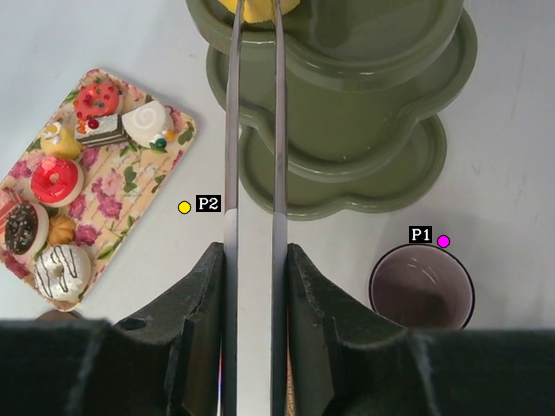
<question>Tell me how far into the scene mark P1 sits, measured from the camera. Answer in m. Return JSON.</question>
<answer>{"answer_m": 0.425}</answer>
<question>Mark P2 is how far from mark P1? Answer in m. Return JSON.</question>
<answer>{"answer_m": 0.312}</answer>
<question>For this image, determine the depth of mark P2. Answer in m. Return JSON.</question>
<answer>{"answer_m": 0.477}</answer>
